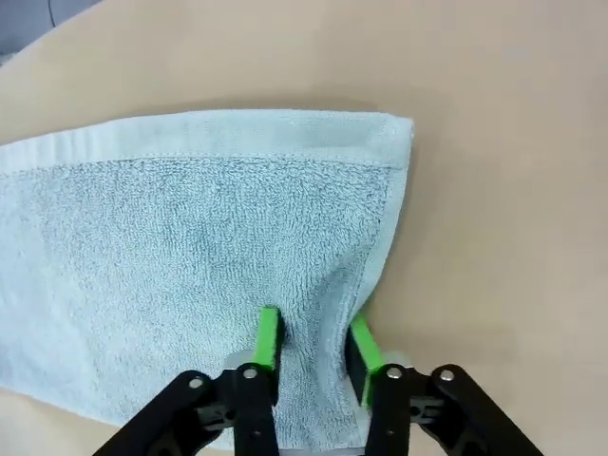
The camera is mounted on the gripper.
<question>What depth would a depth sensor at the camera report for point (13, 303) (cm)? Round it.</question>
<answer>16</answer>
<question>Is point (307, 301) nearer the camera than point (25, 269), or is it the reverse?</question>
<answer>point (307, 301)</answer>
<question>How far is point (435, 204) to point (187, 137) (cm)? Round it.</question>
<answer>10</answer>
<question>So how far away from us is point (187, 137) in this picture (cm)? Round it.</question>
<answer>13</answer>
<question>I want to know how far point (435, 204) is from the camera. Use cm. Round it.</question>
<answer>13</answer>
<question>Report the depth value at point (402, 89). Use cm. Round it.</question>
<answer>12</answer>
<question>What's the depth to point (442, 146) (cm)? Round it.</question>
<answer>13</answer>
